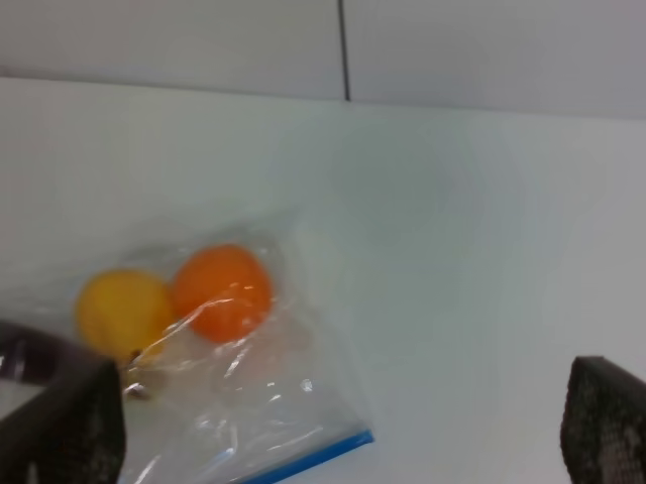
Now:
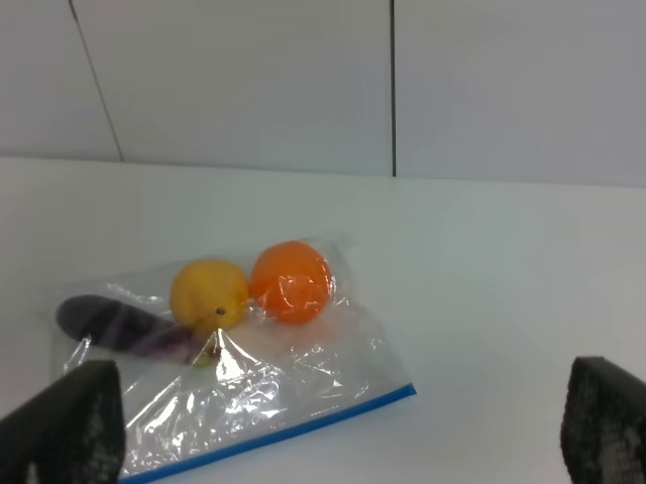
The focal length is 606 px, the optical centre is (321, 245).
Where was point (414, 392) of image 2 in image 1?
[373, 440]
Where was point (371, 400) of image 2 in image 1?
[322, 450]
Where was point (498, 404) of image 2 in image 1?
[464, 452]
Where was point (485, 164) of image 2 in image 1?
[461, 93]
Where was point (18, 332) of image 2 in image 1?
out of view
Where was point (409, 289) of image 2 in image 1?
[366, 284]
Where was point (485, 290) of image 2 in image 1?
[454, 284]
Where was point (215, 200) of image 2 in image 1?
[128, 142]
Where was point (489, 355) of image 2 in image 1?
[456, 381]
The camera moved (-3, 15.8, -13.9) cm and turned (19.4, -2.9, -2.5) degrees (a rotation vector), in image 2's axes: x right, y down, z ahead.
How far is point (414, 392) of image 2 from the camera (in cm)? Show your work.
Same point in image 1: (373, 440)
Lens distortion: small
Corrected for the turn = (373, 440) rotated by (-19.4, 2.9, 2.5) degrees = (402, 711)
Disparity in y = 711 − 392 = 319 px
Pixels from centre = 711 − 245 = 466 px
Depth = (focal length × move down − pixels from centre × move ahead) ÷ disparity = (606 × 15.8 − 466 × (-13.9)) ÷ 319 = (9574.8 − (-6477.4)) ÷ 319 = 16052.2 ÷ 319 = 50.3 cm
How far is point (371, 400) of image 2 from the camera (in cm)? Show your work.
Same point in image 1: (322, 450)
Lens distortion: small
Corrected for the turn = (322, 450) rotated by (-19.4, 2.9, 2.5) degrees = (340, 721)
Disparity in y = 721 − 400 = 321 px
Pixels from centre = 721 − 245 = 476 px
Depth = (focal length × move down − pixels from centre × move ahead) ÷ disparity = (606 × 15.8 − 476 × (-13.9)) ÷ 321 = (9574.8 − (-6616.4)) ÷ 321 = 16191.2 ÷ 321 = 50.4 cm
